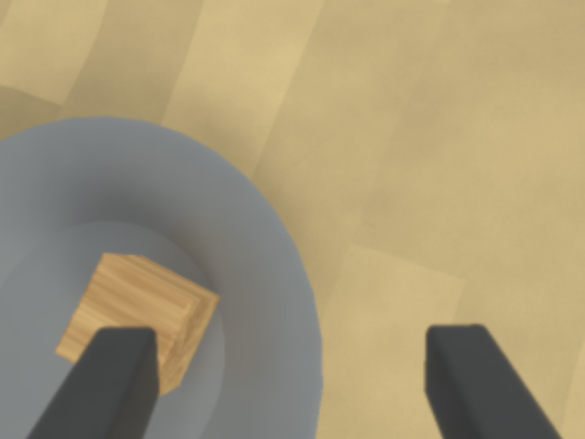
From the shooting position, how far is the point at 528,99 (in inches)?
8.72

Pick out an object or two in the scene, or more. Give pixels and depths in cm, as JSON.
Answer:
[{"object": "block", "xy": [142, 304], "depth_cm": 19.5}, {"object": "plate", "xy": [6, 315], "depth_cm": 24.1}]

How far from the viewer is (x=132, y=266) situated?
20.1 cm

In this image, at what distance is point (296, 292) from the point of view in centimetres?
20.7

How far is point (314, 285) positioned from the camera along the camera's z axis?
228 millimetres

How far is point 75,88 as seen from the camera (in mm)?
250
